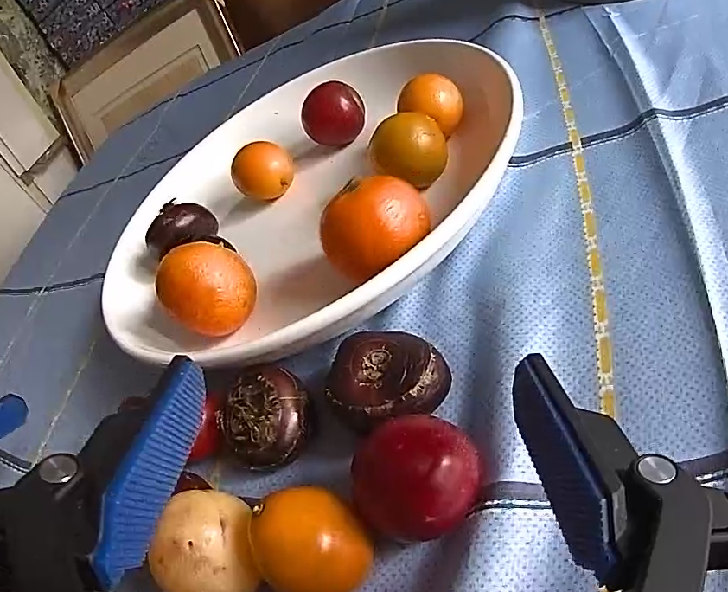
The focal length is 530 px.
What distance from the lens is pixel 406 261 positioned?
183mm

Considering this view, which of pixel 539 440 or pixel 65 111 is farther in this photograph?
pixel 65 111

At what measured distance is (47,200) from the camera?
137.4 centimetres

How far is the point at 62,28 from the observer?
129.2 centimetres

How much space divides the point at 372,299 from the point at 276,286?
9.2 centimetres

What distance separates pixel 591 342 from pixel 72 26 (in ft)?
5.531

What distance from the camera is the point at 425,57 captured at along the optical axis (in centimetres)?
31.4

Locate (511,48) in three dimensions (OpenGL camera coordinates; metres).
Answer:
(0.101, 0.165, -0.322)

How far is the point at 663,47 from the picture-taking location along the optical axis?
248 millimetres

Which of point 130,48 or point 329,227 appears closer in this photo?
point 329,227

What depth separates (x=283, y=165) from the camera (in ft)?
1.002

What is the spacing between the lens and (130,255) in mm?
315

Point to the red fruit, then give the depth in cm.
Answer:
(415,478), 14.1 cm

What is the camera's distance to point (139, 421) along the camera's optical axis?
9.2cm

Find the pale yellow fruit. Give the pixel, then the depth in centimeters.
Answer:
(202, 548), 14.9 centimeters

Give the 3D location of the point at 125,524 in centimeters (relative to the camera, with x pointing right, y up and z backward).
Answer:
(-3.8, -3.8, -7.5)

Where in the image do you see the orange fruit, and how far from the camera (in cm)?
(309, 543), 14.0 cm

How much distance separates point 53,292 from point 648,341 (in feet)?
1.528

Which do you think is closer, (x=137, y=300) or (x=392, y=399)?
(x=392, y=399)

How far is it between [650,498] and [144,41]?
142.2cm
